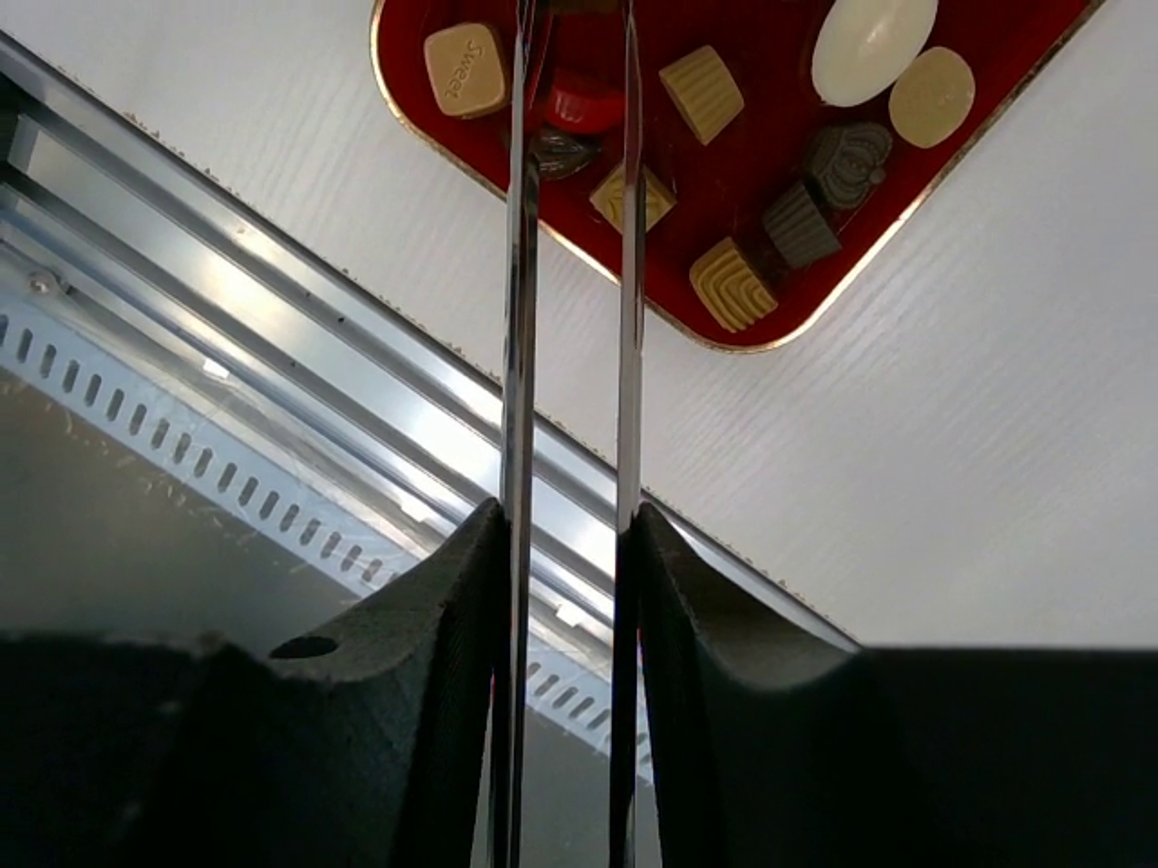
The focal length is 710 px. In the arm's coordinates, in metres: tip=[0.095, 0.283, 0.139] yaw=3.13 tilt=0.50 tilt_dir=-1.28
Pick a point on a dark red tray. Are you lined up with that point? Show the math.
Dark red tray: at (726, 181)
Where the gripper would land: (629, 351)
Gap right in the picture ≈ 0.030 m
Gap up in the picture ≈ 0.060 m
Picture right, in the arm's axes = (cos(yaw), sin(yaw)) = (cos(3.13), sin(3.13)) = (-1.000, 0.012)
Picture up, in the arm's axes = (-sin(yaw), cos(yaw)) = (-0.012, -1.000)
Move = gap right · picture right + gap up · picture up = 0.030 · (-1.000, 0.012) + 0.060 · (-0.012, -1.000) = (-0.031, -0.060) m
Target = tip + move = (0.095, 0.283) + (-0.031, -0.060) = (0.064, 0.223) m
Distance to move = √((-0.031)² + (-0.060)²) = 0.068 m
Lined up (within 0.02 m)? 0.068 ≥ 0.02, so no
